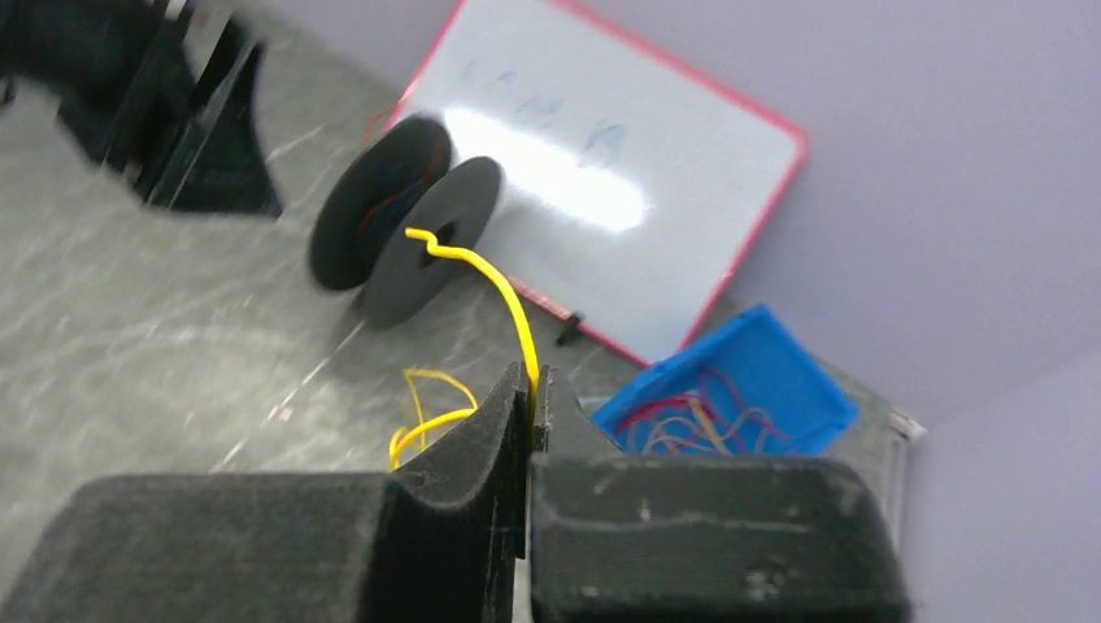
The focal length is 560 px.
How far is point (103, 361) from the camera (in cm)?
48.1
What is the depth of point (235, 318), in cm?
53.9
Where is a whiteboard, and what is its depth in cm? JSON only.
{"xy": [648, 161], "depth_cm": 61.4}
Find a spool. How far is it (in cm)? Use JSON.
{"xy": [403, 165], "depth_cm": 49.7}
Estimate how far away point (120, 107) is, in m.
0.251
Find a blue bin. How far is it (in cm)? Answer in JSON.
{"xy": [786, 386], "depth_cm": 61.9}
